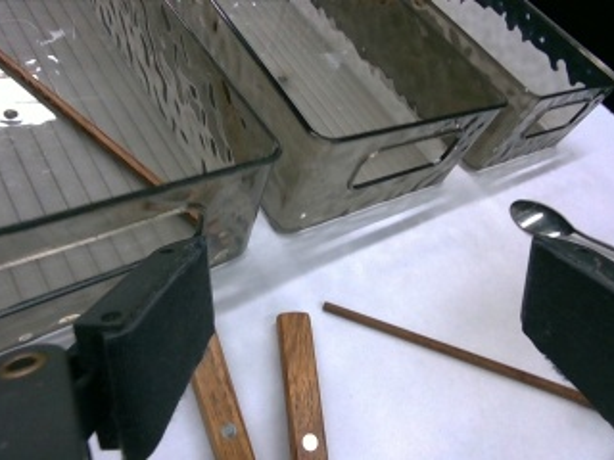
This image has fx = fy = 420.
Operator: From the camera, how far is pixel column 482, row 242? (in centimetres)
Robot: 28.7 cm
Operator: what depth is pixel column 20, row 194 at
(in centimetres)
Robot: 21.1 cm
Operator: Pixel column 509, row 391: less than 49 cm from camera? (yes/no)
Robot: yes
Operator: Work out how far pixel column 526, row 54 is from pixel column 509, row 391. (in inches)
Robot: 13.5 in
